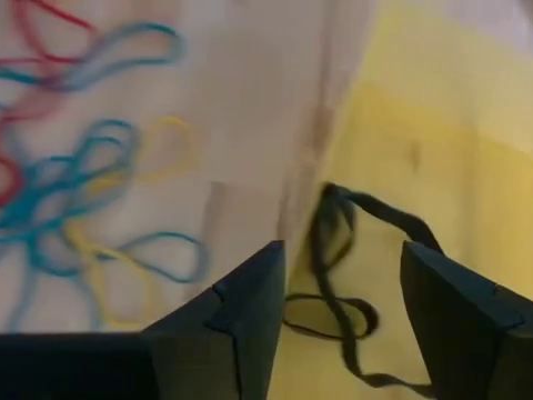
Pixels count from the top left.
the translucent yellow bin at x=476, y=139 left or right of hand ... right
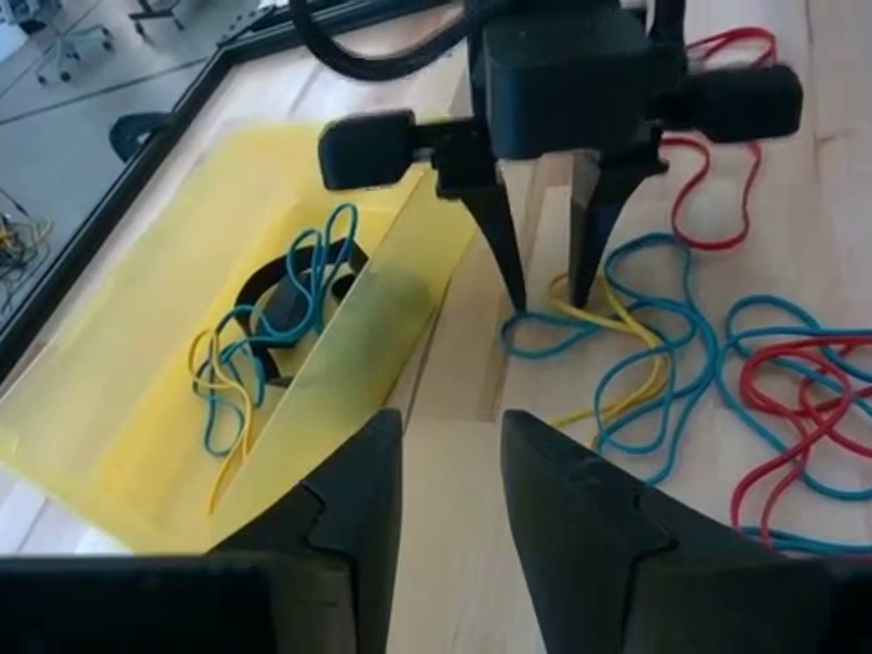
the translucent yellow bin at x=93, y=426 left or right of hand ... left
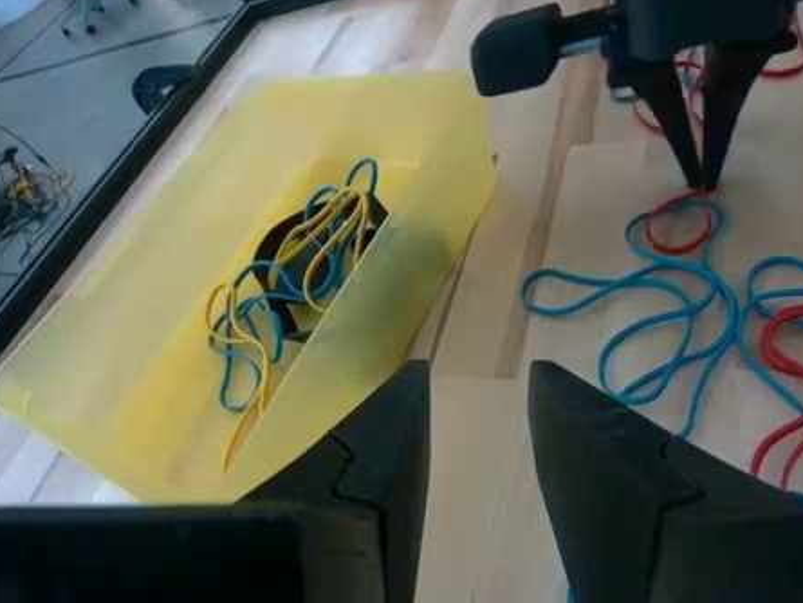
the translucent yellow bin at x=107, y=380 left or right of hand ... left
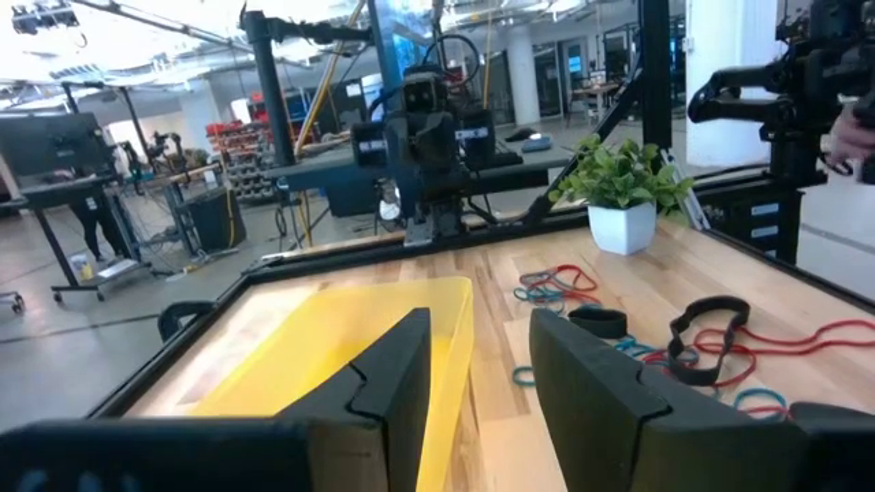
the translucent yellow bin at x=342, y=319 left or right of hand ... left
